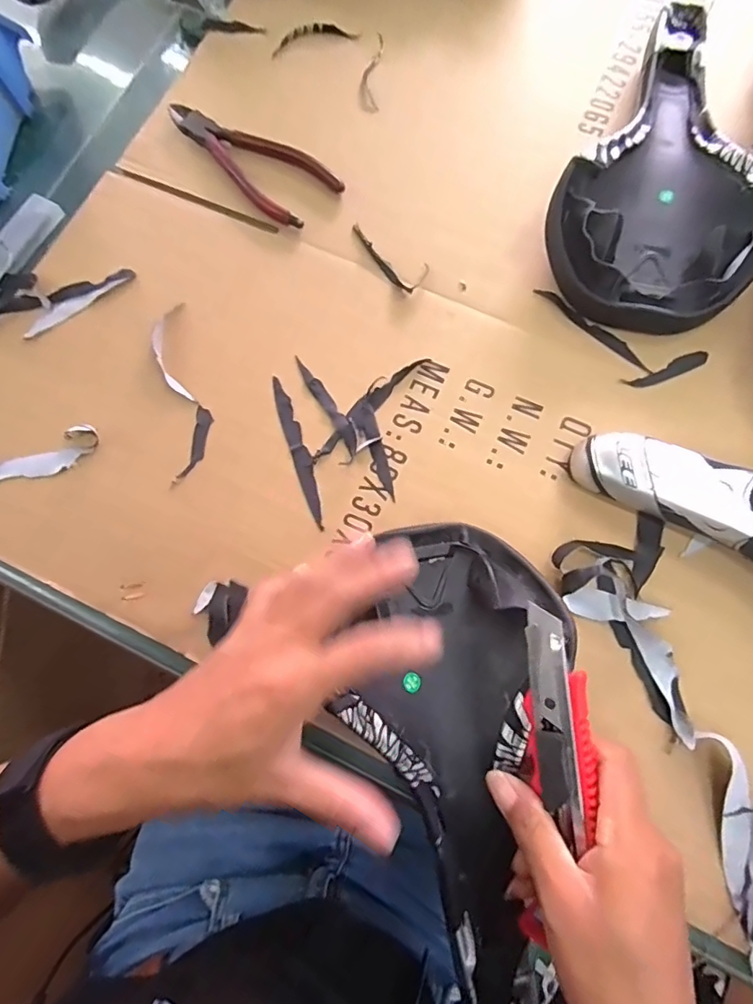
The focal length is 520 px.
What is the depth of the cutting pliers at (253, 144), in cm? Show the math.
Edge pixels: (169, 110), (302, 222)
Physical size across the view ≈ 13.2 cm
Apparent size = √((302 - 169)² + (222 - 110)²) = 174 px
Depth = focal length · physical size / apparent size = 520 · 13.2 / 174 = 39.4 cm
